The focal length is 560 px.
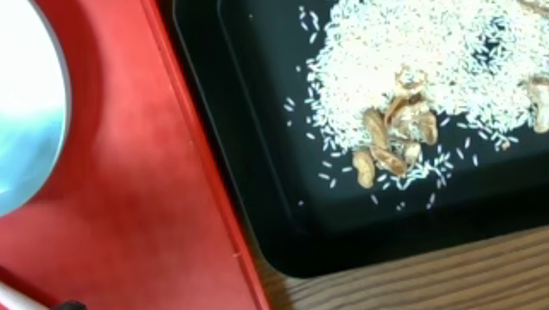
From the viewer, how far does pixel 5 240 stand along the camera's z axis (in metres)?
0.42

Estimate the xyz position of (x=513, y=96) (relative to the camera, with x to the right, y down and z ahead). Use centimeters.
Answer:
(13.8, -3.3, 30.2)

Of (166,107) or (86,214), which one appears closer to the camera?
(166,107)

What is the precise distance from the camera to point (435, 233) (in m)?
0.33

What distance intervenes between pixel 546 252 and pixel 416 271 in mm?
82

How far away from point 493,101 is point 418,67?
48 mm

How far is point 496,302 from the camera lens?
0.34 metres

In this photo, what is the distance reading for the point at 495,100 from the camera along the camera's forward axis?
1.002 feet

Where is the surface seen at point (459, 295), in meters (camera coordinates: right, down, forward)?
(0.120, 0.091, 0.349)

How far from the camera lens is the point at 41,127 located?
383 mm

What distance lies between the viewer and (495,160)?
0.32 m

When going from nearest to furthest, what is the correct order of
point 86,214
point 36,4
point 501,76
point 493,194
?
point 501,76 → point 493,194 → point 36,4 → point 86,214

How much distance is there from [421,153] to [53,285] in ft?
0.91

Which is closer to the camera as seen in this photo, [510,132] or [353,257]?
[510,132]

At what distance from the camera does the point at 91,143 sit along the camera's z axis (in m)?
0.38

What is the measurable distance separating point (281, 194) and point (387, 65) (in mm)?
107

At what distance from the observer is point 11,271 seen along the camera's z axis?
0.43 metres

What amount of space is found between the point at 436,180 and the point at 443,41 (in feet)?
0.28

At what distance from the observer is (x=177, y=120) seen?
1.190ft

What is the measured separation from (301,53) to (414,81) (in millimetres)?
69

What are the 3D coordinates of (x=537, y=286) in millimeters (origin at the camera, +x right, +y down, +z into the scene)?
(166, 84, 333)

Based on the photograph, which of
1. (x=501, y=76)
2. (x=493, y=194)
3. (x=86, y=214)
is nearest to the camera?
(x=501, y=76)
